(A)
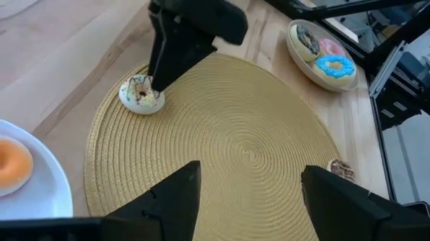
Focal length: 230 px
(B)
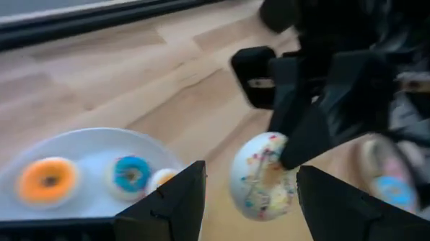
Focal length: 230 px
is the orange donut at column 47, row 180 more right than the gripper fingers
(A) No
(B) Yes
(A) No
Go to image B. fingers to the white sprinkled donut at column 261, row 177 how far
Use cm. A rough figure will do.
1cm
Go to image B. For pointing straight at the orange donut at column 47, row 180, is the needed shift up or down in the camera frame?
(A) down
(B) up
(A) down
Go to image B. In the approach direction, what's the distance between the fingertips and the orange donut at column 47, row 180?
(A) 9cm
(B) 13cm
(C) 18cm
(A) 9cm
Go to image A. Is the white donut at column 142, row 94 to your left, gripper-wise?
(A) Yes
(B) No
(A) Yes
